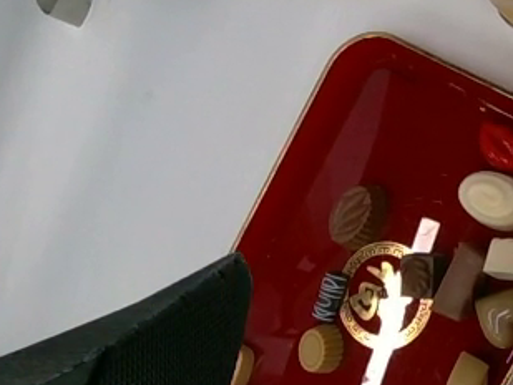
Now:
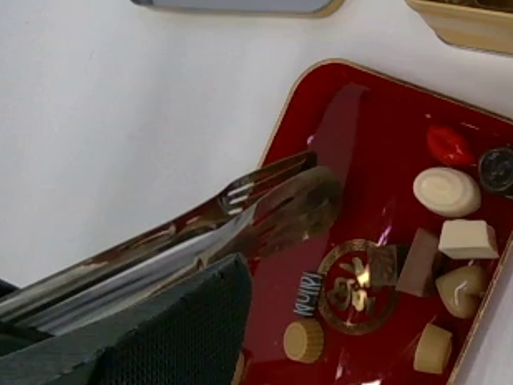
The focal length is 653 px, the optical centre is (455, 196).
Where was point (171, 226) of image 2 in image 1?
moved
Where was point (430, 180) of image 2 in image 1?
[479, 187]
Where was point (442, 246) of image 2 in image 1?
[487, 267]
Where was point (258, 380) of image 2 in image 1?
[266, 384]
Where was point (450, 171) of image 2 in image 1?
[504, 179]
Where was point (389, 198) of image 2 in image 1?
[430, 199]
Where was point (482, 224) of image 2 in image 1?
out of view
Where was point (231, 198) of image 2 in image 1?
moved
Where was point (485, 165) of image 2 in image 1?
out of view
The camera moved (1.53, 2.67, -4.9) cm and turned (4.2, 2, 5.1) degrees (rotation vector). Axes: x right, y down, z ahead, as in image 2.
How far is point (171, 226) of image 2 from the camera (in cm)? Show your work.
Match in image 1: it moved, so can't triangulate
Depth ≈ 29.1 cm
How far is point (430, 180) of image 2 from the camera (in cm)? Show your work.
Match in image 1: (479, 187)
Lens distortion: small
Corrected for the turn = (479, 187) rotated by (-4.2, -2, -5.1) degrees = (457, 234)
Parallax in y = 234 − 180 = 54 px
Pixels from centre = 234 − 196 = 38 px
Depth = (focal length × move down − pixels from centre × move ahead) / parallax = (653 × 2.67 − 38 × (-4.9)) / 54 = (1743.51 − (-186.2)) / 54 = 1929.71 / 54 = 35.7 cm
